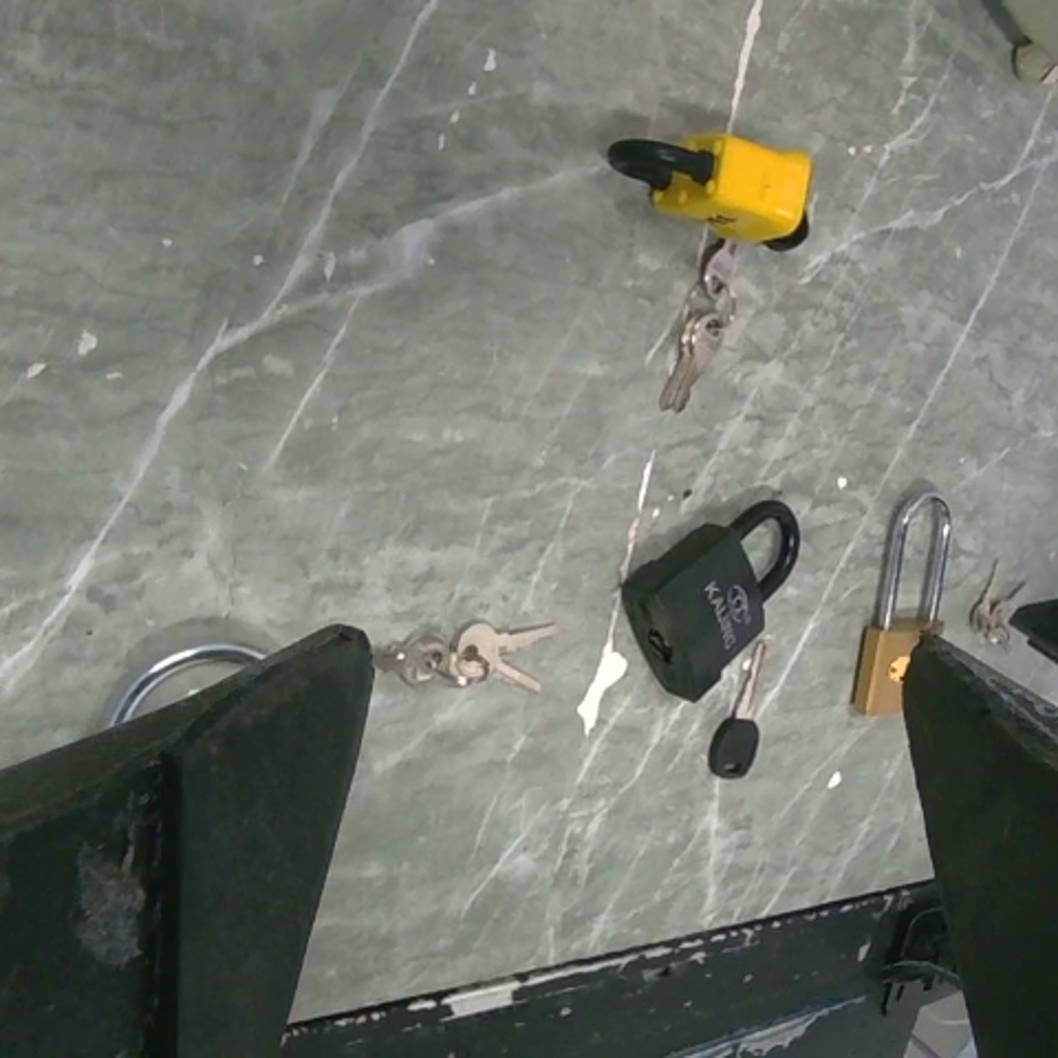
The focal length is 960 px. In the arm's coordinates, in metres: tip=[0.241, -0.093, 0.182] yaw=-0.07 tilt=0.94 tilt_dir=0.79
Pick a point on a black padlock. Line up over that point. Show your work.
Black padlock: at (697, 596)
Going straight down, the gripper lands at: (258, 488)
Gap right in the image ≈ 0.150 m
Gap up in the image ≈ -0.055 m
Image right, in the arm's axes = (cos(yaw), sin(yaw)) = (cos(-0.07), sin(-0.07)) = (0.998, -0.070)
Image up, in the arm's axes = (-sin(yaw), cos(yaw)) = (0.070, 0.998)
Move = gap right * image right + gap up * image up = 0.150 * (0.998, -0.070) + (-0.055) * (0.070, 0.998) = (0.146, -0.065) m
Goal = tip + move = (0.241, -0.093) + (0.146, -0.065) = (0.387, -0.158) m
Distance to move = sqrt(0.146^2 + (-0.065)^2) = 0.160 m
Lined up before moving (within 0.02 m)? 0.160 >= 0.02, so no
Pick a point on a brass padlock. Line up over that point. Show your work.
Brass padlock: at (871, 695)
Going straight down, the gripper lands at: (258, 488)
Gap right in the image ≈ 0.284 m
Gap up in the image ≈ -0.136 m
Image right, in the arm's axes = (cos(yaw), sin(yaw)) = (cos(-0.07), sin(-0.07)) = (0.998, -0.070)
Image up, in the arm's axes = (-sin(yaw), cos(yaw)) = (0.070, 0.998)
Move = gap right * image right + gap up * image up = 0.284 * (0.998, -0.070) + (-0.136) * (0.070, 0.998) = (0.274, -0.156) m
Goal = tip + move = (0.241, -0.093) + (0.274, -0.156) = (0.515, -0.249) m
Distance to move = sqrt(0.274^2 + (-0.156)^2) = 0.315 m
Lined up before moving (within 0.02 m)? 0.315 >= 0.02, so no
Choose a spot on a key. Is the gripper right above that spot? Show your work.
Key: at (735, 737)
Going straight down, the gripper lands at: (258, 488)
Gap right in the image ≈ 0.196 m
Gap up in the image ≈ -0.136 m
Image right, in the arm's axes = (cos(yaw), sin(yaw)) = (cos(-0.07), sin(-0.07)) = (0.998, -0.070)
Image up, in the arm's axes = (-sin(yaw), cos(yaw)) = (0.070, 0.998)
Move = gap right * image right + gap up * image up = 0.196 * (0.998, -0.070) + (-0.136) * (0.070, 0.998) = (0.186, -0.149) m
Goal = tip + move = (0.241, -0.093) + (0.186, -0.149) = (0.427, -0.242) m
Distance to move = sqrt(0.186^2 + (-0.149)^2) = 0.238 m
Lined up (within 0.02 m)? 0.238 >= 0.02, so no
